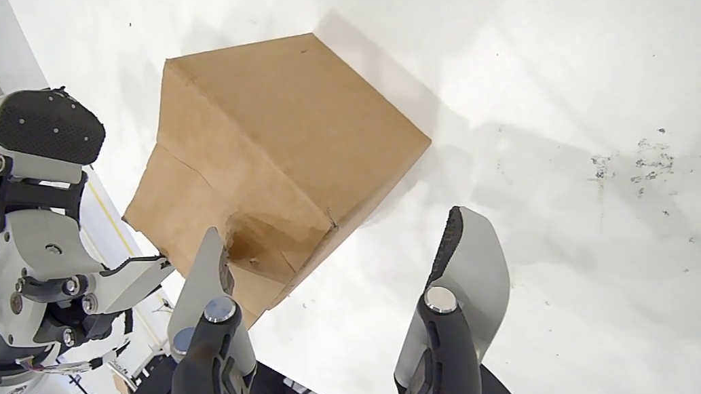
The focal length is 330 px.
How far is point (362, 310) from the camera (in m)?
0.251
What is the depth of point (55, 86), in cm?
39.1
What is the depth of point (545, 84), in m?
0.111
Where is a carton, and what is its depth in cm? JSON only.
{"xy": [284, 134], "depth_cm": 11.0}
